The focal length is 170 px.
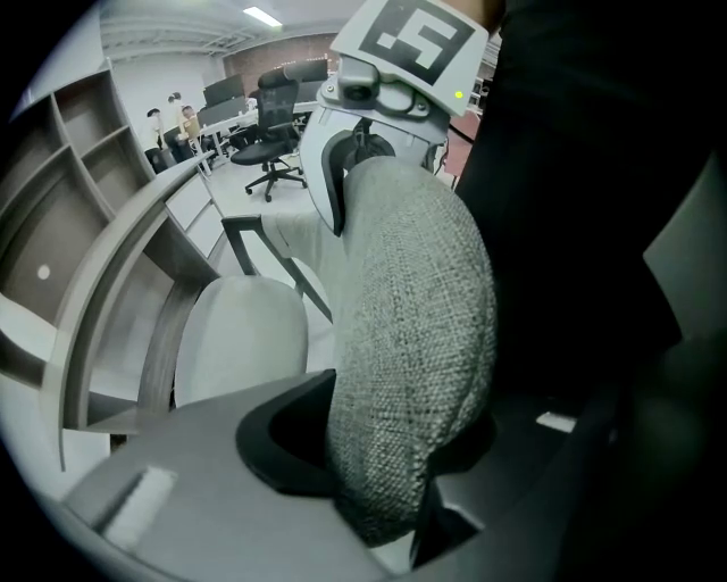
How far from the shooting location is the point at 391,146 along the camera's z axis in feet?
0.358

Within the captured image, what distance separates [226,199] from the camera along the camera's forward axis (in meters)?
1.477

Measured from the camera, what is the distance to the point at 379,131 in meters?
0.103

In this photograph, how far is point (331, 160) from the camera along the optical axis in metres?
0.120

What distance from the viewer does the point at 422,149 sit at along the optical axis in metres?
0.107

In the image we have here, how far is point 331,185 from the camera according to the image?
0.130 meters

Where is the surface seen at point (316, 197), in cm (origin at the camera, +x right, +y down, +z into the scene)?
(-4.2, -8.1, 13.7)

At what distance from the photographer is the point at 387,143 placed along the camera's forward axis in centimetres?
10.9

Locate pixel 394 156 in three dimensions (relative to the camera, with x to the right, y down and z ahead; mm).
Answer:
(25, -107, 115)

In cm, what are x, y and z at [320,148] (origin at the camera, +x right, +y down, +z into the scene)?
(-3.3, -11.0, 10.9)

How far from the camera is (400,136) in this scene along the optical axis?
103mm

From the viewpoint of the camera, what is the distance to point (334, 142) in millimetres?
108
